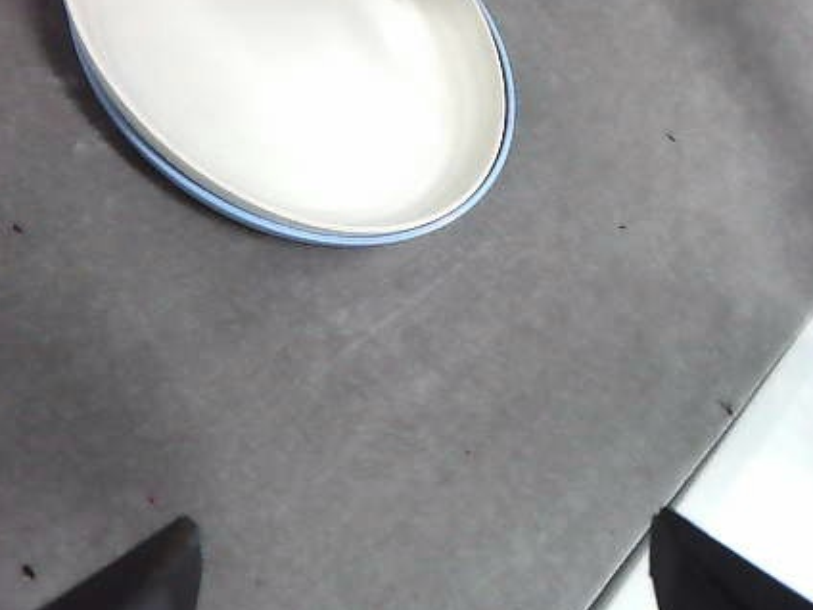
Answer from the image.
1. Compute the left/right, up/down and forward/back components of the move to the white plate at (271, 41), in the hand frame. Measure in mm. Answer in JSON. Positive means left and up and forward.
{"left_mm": 72, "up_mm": 55, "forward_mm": 309}
